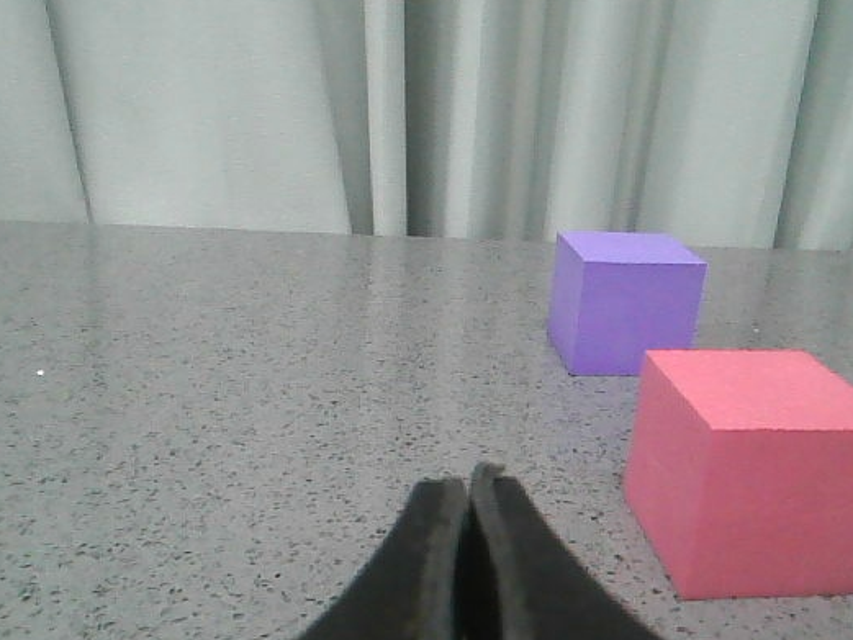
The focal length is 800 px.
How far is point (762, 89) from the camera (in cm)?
62.7
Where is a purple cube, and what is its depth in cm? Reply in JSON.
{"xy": [624, 290], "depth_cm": 38.7}
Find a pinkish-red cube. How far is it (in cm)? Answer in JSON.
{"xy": [763, 462], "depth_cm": 23.2}
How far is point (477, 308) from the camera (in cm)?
49.0
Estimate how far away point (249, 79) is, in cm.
59.8
